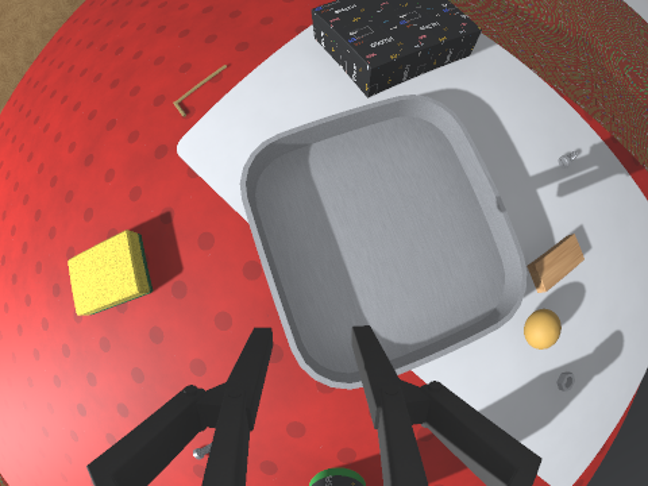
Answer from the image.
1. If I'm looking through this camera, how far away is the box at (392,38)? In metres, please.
Approx. 0.26 metres.
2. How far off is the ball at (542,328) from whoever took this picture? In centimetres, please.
Approx. 22 centimetres.
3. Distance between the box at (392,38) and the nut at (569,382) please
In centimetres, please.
Approx. 41 centimetres.
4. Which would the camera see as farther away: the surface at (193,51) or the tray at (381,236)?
The surface at (193,51).
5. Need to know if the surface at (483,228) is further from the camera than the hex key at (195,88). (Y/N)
N.
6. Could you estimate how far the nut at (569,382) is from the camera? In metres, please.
Approx. 0.24 metres.
